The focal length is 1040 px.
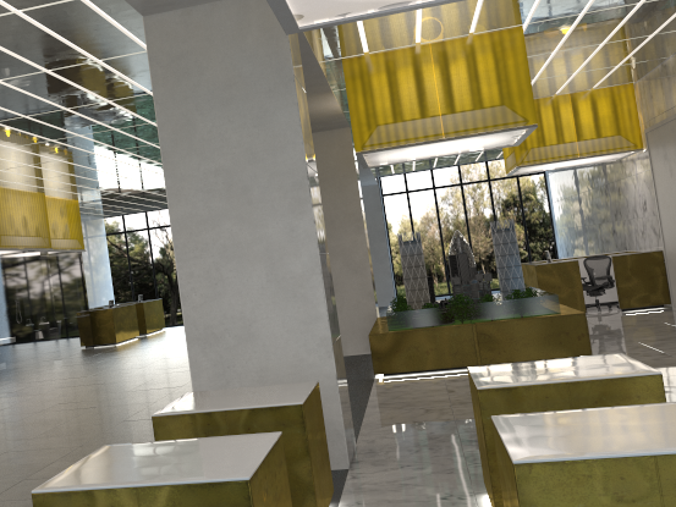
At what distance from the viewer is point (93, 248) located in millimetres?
49290

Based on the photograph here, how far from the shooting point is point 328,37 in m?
17.6

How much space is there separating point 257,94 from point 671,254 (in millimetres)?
18722

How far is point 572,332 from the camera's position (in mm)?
19825

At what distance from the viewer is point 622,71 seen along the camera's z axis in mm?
27539

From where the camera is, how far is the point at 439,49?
1961cm

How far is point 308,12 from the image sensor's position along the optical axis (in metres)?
8.08

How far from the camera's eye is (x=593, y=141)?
3019 cm

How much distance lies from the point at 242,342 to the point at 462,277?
39.7ft

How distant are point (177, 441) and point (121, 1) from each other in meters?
7.57

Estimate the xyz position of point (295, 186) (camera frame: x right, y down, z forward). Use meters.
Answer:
(-0.48, -0.75, 11.86)

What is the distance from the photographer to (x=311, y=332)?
11.8 meters

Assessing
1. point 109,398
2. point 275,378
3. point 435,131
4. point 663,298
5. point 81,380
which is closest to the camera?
point 275,378

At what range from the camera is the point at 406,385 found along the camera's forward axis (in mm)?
18803

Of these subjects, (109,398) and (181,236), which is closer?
(181,236)

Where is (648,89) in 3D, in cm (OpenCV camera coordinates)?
(746, -411, 2895)

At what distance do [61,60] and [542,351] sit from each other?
32.3 feet

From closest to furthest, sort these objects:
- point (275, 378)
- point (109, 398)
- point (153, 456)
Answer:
point (153, 456) → point (275, 378) → point (109, 398)

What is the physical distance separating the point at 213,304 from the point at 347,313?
13.8m

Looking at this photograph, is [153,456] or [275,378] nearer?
[153,456]

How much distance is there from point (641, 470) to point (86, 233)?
147 feet

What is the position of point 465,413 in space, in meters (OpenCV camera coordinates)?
(1.62, 2.16, 15.07)

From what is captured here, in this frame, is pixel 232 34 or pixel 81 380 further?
pixel 81 380
